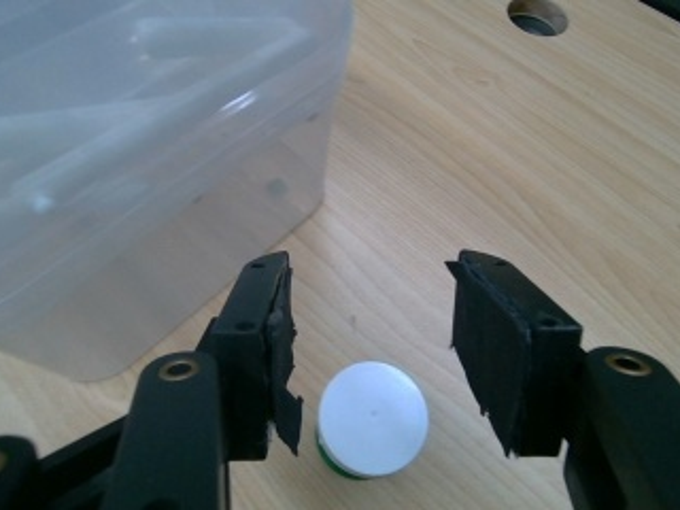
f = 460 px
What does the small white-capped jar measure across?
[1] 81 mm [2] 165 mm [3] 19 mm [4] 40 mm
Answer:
[4] 40 mm
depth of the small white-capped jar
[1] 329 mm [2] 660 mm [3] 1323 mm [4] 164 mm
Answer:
[4] 164 mm
